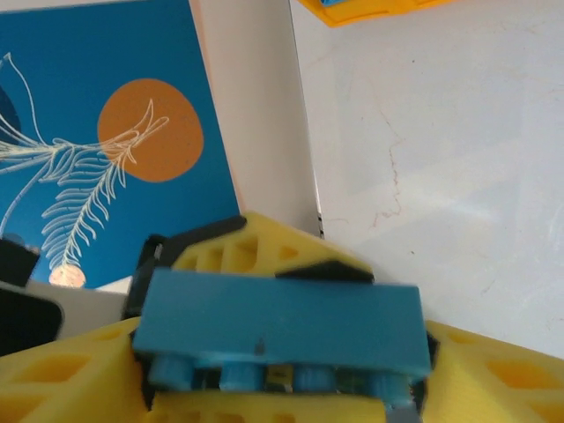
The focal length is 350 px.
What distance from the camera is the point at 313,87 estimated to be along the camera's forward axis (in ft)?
1.740

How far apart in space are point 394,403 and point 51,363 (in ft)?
0.232

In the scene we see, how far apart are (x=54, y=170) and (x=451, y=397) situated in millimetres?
575

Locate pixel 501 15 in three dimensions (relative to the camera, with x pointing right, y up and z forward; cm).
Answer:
(17.1, 15.2, 26.5)

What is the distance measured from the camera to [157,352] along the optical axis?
0.074 m

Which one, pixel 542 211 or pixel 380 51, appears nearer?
pixel 542 211

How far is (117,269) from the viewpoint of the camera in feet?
1.888

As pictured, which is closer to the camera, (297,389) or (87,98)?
(297,389)

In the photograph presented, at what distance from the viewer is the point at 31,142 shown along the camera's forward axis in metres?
0.482

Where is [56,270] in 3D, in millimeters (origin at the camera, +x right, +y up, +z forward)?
(-348, -91, 535)

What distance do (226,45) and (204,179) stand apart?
0.226 m

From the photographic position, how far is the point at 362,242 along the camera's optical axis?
0.547 meters

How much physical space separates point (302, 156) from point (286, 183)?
63 millimetres

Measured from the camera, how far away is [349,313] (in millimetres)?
73

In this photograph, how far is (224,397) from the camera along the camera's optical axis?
0.075 m

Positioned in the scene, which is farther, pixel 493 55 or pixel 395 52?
pixel 395 52

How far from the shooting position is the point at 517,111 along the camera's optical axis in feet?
0.907

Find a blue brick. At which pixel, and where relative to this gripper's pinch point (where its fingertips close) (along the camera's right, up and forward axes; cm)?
(282, 327), offset (-0.1, 0.9, -2.1)
